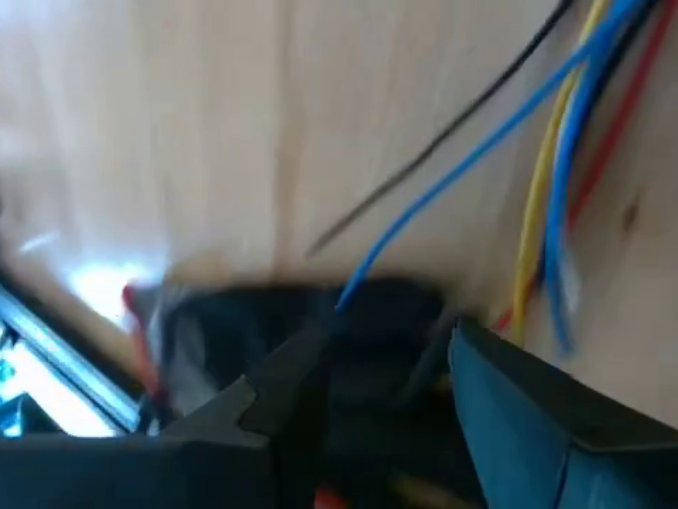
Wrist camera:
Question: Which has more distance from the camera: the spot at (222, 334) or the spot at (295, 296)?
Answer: the spot at (222, 334)

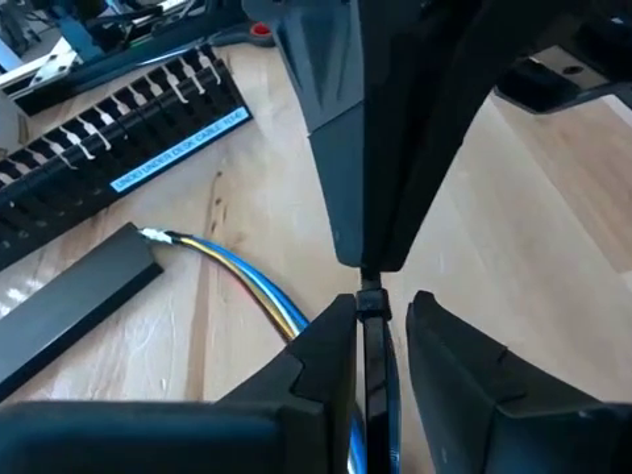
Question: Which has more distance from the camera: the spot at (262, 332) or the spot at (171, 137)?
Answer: the spot at (171, 137)

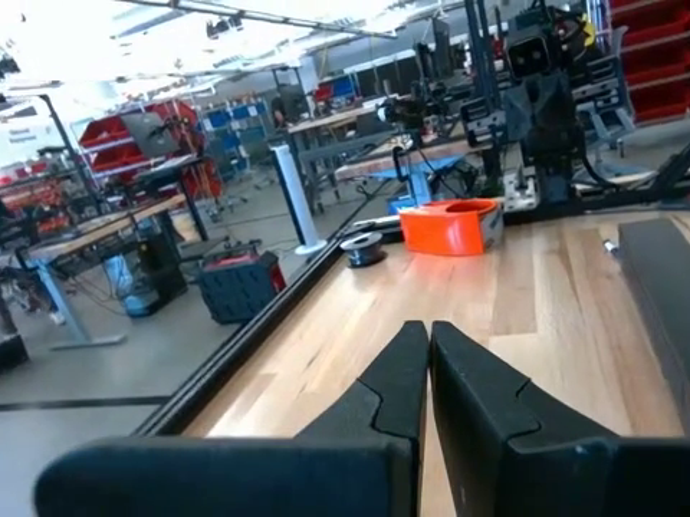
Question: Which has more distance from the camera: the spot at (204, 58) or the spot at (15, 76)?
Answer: the spot at (204, 58)

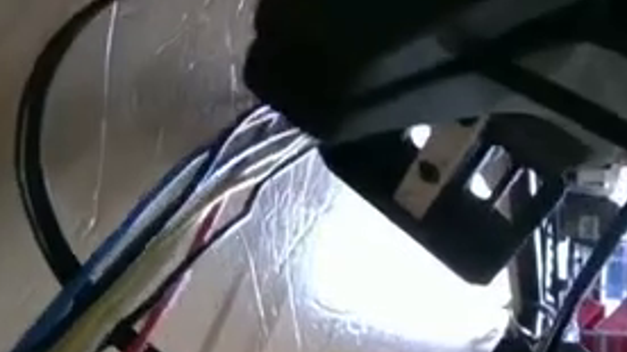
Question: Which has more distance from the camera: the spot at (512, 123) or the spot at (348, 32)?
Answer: the spot at (512, 123)

